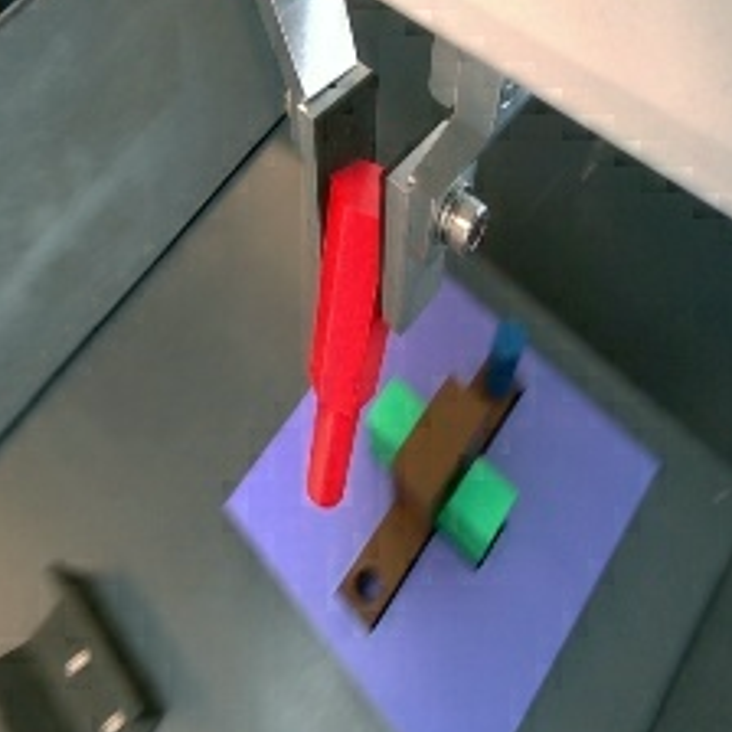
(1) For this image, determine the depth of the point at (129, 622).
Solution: 420 millimeters
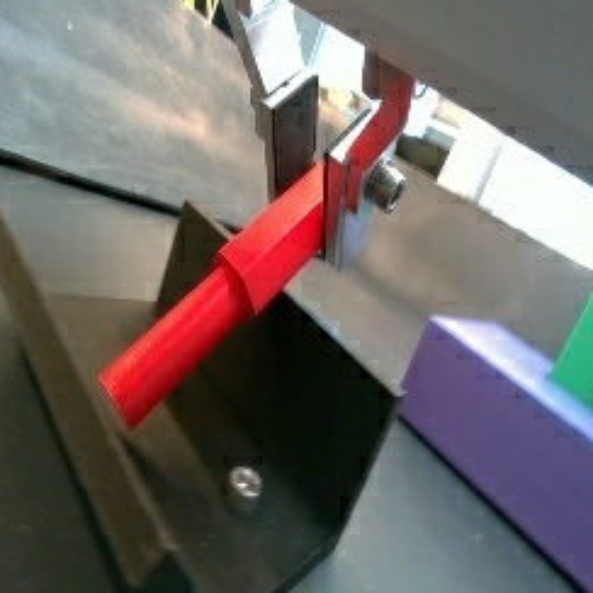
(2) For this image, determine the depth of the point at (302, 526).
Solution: 119 millimeters
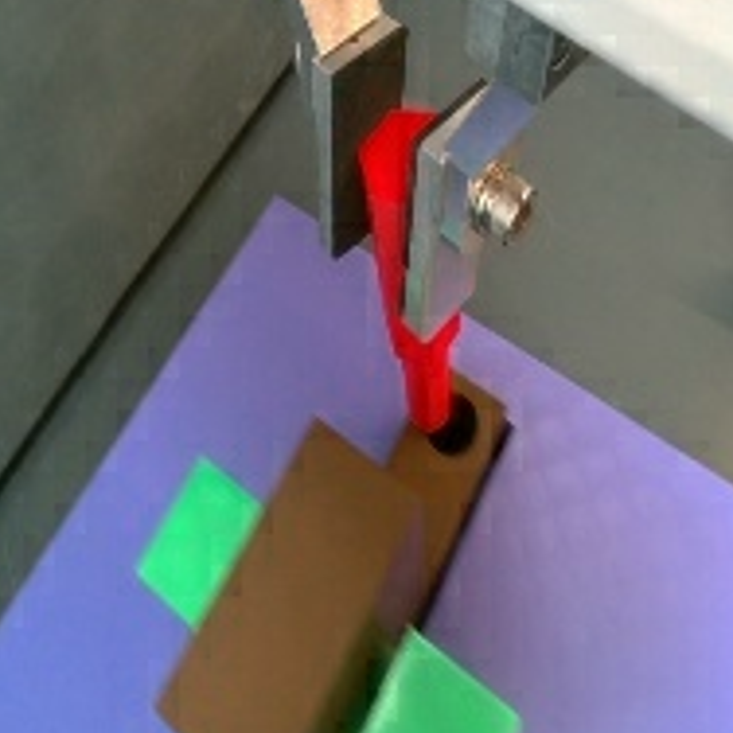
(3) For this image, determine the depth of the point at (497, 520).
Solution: 216 millimeters
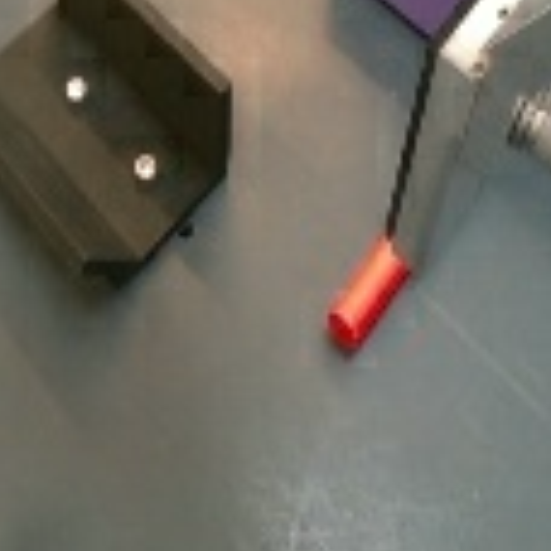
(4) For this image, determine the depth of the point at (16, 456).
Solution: 297 millimeters
